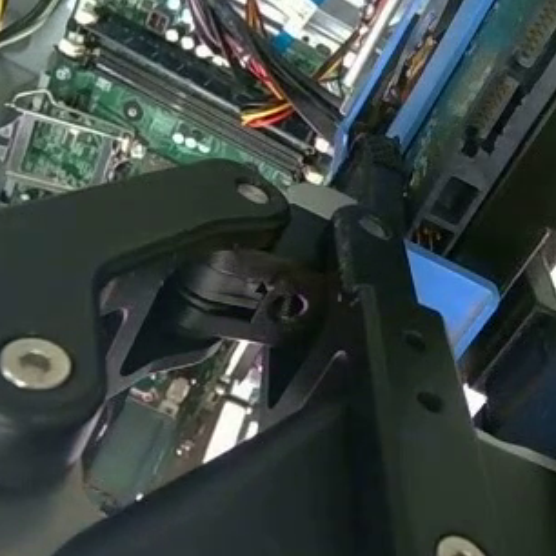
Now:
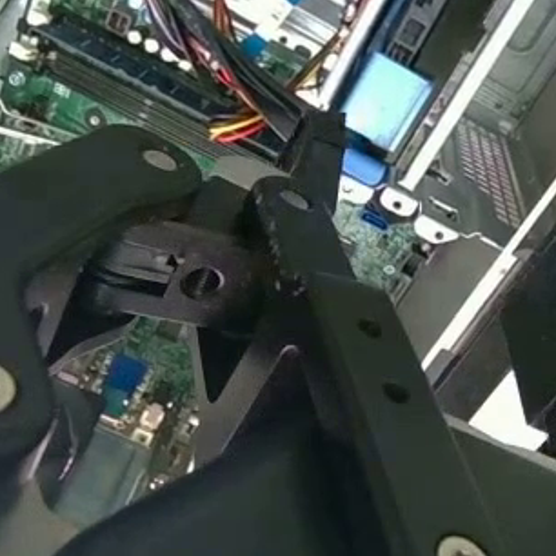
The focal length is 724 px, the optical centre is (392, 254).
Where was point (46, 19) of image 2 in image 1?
[93, 18]
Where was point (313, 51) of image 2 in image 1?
[332, 49]
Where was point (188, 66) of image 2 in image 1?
[221, 61]
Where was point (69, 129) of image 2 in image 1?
[110, 120]
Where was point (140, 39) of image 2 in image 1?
[177, 37]
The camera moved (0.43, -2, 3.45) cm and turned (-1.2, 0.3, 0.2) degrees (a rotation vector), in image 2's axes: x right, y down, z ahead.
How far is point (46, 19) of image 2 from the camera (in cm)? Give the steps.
In image 1: (93, 18)
Lens distortion: small
Without the rotation = (93, 18) rotated by (1.2, -0.3, -0.2) degrees = (86, 2)
Shift in x = 86 − 46 = 40 px
Pixels from centre = 86 − 392 = -306 px
Depth = (focal length × move right − pixels from centre × move ahead) ÷ shift = (724 × 0.43 − (-306) × 3.45) ÷ 40 = (311.32 − (-1055.7)) ÷ 40 = 1367.02 ÷ 40 = 34.2 cm
